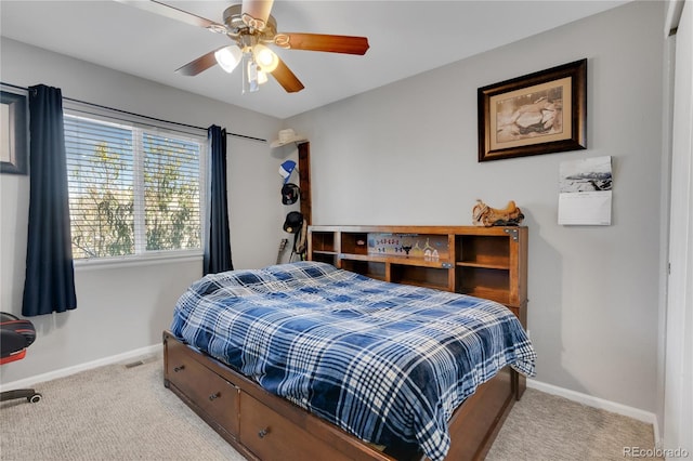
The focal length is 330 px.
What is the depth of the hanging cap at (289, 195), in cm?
407.0
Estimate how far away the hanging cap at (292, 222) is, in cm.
404.7
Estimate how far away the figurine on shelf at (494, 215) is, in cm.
241.9
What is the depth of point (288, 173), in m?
4.121
